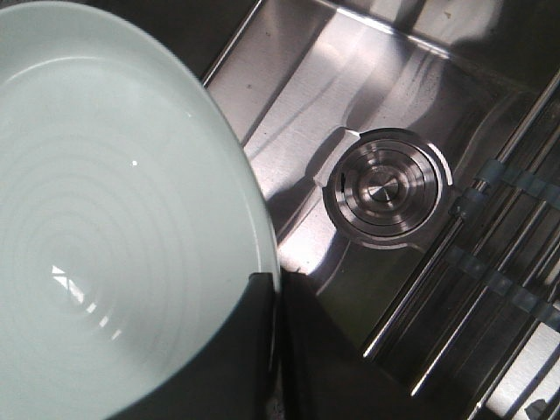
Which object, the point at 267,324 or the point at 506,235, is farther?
the point at 506,235

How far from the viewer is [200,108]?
122 millimetres

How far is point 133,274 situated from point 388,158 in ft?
1.23

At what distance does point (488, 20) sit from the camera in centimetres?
39.6

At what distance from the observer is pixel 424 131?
1.519 feet

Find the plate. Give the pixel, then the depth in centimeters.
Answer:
[106, 220], 15.0 centimeters

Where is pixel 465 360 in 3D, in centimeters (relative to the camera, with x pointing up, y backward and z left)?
(-13.0, -34.1, -14.5)

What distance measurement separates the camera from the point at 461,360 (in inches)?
13.52

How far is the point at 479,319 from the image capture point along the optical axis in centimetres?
33.6

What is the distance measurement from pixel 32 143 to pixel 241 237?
0.09 meters

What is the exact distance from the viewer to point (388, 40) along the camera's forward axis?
19.40 inches

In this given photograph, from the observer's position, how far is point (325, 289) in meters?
0.46

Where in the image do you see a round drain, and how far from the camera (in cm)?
[385, 187], 46.4 cm

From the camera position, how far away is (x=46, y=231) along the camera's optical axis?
0.499 ft

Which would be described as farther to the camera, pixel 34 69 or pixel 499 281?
pixel 499 281

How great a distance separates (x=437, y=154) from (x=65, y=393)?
40.4cm

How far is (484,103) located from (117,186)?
1.348ft

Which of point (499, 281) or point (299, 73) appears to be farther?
point (299, 73)

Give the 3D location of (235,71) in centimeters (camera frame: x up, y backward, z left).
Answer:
(16.3, -56.1, 5.9)
